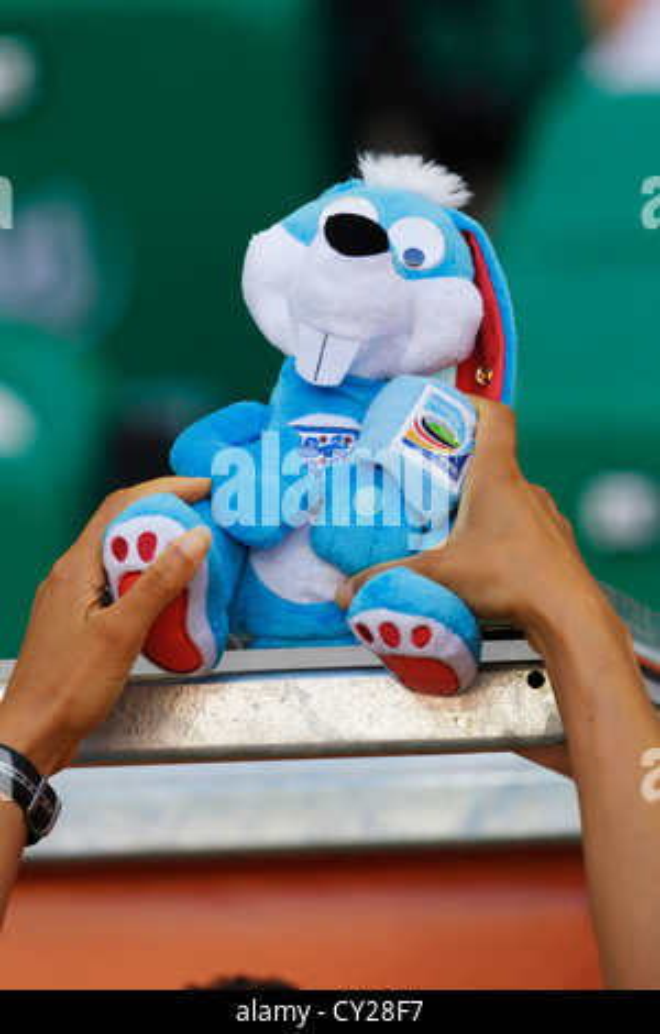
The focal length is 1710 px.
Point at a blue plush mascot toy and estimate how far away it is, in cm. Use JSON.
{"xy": [342, 436], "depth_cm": 82.0}
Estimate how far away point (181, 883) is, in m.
0.966
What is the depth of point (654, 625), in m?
0.967
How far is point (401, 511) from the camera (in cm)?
79.1
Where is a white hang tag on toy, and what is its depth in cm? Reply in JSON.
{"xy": [438, 436], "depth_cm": 78.3}
